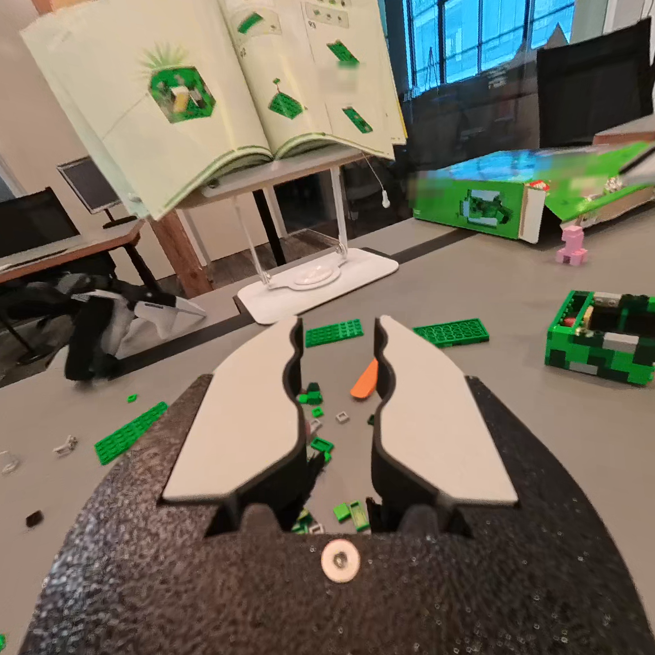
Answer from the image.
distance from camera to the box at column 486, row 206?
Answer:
47.8cm
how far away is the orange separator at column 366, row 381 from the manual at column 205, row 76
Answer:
33.4cm
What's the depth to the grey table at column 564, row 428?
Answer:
19.2cm
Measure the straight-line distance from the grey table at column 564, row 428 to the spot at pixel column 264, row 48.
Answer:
44.7cm
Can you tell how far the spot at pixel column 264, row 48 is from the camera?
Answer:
35.0cm
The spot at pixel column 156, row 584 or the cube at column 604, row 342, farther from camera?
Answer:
the cube at column 604, row 342
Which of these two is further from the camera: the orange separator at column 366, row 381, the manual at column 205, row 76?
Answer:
the manual
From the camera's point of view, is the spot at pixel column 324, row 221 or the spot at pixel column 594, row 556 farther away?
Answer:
the spot at pixel column 324, row 221
